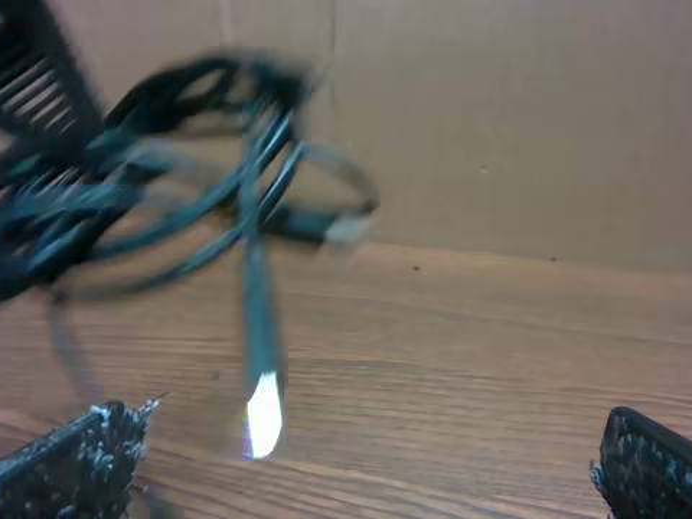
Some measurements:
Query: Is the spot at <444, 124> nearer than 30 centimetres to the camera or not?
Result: nope
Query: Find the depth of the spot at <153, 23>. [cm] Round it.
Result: 61 centimetres
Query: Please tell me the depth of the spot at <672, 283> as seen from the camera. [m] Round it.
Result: 0.54 metres
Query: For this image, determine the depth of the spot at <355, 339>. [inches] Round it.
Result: 17 inches
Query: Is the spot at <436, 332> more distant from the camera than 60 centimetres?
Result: nope
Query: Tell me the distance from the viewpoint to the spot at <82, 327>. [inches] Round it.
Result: 18 inches
